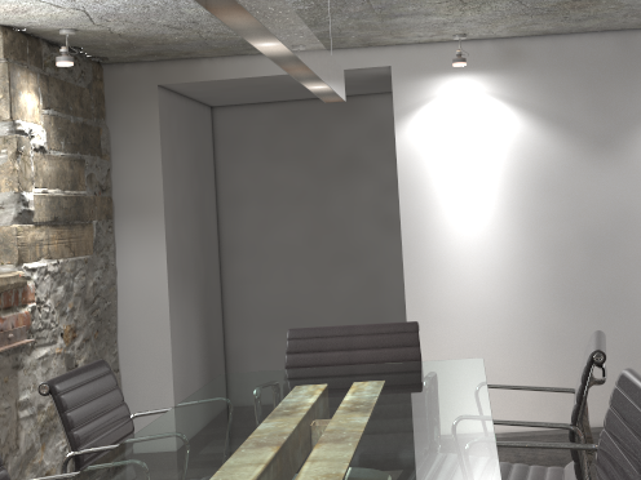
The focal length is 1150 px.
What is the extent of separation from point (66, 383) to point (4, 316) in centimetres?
172

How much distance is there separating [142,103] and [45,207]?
1.21 m

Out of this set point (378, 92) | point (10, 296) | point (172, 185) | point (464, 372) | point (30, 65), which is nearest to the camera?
point (464, 372)

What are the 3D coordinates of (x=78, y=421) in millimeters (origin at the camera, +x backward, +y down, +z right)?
(-3251, 490, -653)

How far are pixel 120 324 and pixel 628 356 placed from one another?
9.09 feet

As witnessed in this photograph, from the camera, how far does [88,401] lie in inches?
133

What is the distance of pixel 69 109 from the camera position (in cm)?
581

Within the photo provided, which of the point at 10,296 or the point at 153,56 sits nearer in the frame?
the point at 10,296

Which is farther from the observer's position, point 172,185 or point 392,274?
point 392,274

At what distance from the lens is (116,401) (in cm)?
359

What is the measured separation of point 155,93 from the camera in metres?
6.41

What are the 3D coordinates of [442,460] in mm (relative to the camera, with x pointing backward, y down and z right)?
(-2409, 457, 255)

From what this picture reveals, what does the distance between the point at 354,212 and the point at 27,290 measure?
2.95 m

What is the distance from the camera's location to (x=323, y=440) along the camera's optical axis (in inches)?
107

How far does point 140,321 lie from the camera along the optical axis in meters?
6.45

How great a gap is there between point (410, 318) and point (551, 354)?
79cm

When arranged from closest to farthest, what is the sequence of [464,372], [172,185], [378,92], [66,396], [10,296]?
[66,396] < [464,372] < [10,296] < [172,185] < [378,92]

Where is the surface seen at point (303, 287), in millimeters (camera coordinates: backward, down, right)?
(-7712, 310, -111)

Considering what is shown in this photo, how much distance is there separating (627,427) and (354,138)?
5391 mm

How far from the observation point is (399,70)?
624 cm

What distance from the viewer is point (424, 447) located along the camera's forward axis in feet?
8.38

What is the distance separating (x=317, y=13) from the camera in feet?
16.9

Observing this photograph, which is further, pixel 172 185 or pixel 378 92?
pixel 378 92
